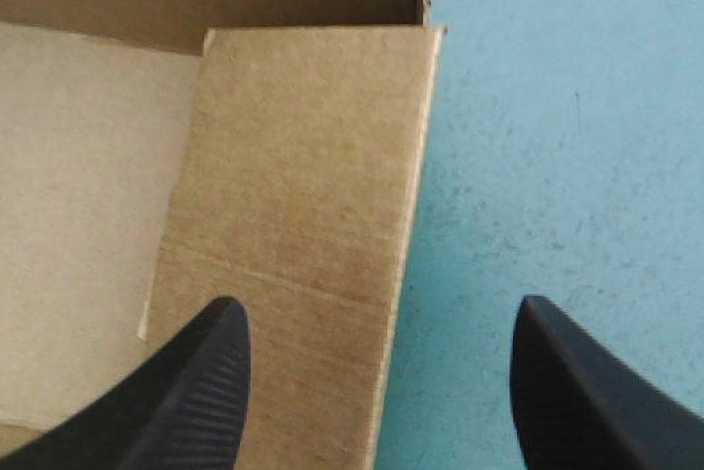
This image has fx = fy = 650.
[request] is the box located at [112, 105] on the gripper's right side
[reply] no
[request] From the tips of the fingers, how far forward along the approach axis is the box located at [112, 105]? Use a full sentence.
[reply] Depth-wise, along the approach, the box located at [112, 105] lies in front of the fingers by 18.9 centimeters.
